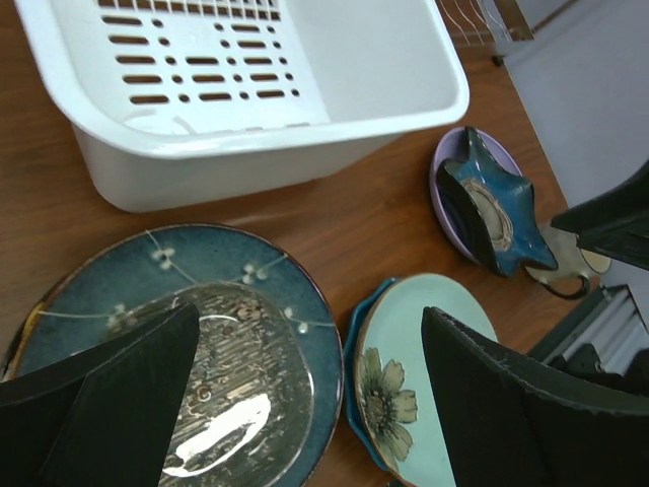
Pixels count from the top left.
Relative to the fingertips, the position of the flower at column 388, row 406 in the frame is lower.
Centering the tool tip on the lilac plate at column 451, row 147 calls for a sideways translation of 168 mm to the right.
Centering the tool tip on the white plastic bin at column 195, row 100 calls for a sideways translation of 109 mm to the left.
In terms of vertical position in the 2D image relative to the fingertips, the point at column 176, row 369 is further down.
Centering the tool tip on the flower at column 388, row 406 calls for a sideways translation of 60 mm to the right.
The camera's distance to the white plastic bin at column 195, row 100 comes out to 344 mm.
